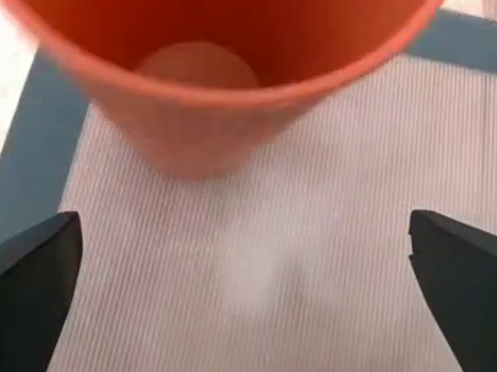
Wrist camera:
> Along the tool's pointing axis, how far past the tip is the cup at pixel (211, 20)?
6.9 centimetres along the approach axis.
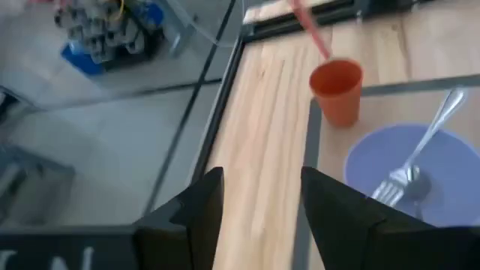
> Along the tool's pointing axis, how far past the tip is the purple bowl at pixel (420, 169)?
20.5 centimetres along the approach axis.
